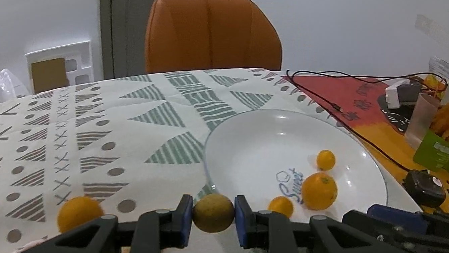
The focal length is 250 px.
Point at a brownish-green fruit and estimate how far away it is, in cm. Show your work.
Pixel: (213, 213)
Edge pixels: (213, 193), (213, 233)
Apparent size = 233 − 193 = 40 px
Real size ≈ 2.2 cm
Distance from the camera = focal length × real size / apparent size = 250 × 2.2 / 40 = 13.8 cm
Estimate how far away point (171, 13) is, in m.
0.655
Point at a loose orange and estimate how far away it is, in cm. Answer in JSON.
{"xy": [79, 215], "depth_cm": 17.6}
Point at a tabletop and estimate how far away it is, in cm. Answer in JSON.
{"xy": [351, 89], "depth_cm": 58.7}
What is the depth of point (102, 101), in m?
0.382
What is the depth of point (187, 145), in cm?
30.8
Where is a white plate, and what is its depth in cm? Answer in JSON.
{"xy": [251, 136], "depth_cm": 31.0}
